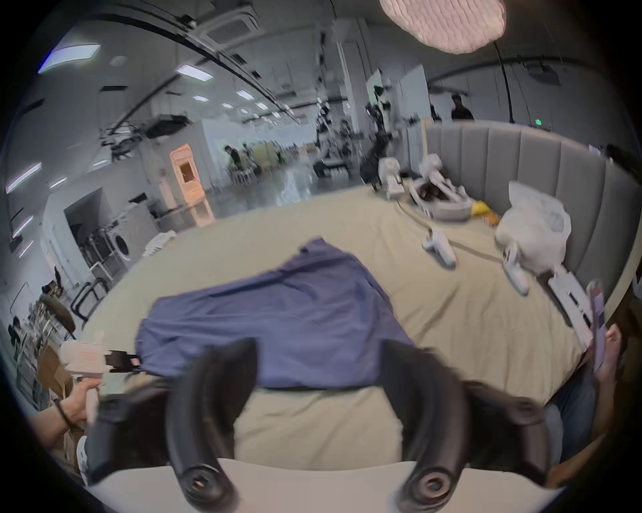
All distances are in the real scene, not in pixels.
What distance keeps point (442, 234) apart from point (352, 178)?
3308 mm

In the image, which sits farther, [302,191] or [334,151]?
[334,151]

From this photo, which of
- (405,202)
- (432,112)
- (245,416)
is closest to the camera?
(245,416)

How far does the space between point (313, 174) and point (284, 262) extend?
4.46 m

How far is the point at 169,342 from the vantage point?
0.33 m

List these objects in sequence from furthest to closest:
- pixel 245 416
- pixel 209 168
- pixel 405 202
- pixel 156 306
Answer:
1. pixel 209 168
2. pixel 405 202
3. pixel 156 306
4. pixel 245 416

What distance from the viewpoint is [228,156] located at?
5867 mm

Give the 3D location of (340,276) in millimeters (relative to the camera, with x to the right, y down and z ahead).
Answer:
(44, 46, 431)

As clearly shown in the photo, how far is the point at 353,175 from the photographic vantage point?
3542mm

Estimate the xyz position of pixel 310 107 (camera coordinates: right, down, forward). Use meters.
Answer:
(-0.395, -5.712, 5.777)

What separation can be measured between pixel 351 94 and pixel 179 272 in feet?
20.70

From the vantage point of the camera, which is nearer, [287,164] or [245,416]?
[245,416]

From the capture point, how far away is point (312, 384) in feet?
0.79

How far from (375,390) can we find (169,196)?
852.6cm

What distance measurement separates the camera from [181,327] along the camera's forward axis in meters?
0.37

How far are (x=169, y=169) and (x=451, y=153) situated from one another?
332.06 inches

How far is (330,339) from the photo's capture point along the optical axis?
0.31 meters

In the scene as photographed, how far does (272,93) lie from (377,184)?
7.65 meters

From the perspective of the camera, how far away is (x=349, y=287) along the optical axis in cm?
40.1

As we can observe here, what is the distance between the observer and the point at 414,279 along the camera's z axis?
38.5cm

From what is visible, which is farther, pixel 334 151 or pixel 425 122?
pixel 334 151

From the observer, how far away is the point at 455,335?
0.25 m

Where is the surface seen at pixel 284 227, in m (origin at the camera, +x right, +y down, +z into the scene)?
(-0.150, -0.118, 0.752)
